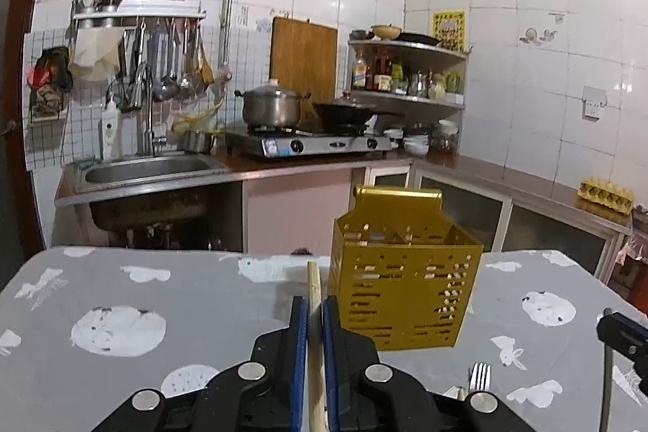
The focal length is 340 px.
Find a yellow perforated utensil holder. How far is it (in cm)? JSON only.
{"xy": [403, 268], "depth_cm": 32.3}
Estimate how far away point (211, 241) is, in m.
1.44
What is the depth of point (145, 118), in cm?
128.3
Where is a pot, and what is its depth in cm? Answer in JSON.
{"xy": [269, 106], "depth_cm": 129.7}
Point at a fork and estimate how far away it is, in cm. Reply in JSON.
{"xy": [479, 375], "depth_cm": 31.1}
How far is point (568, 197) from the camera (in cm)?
119.3
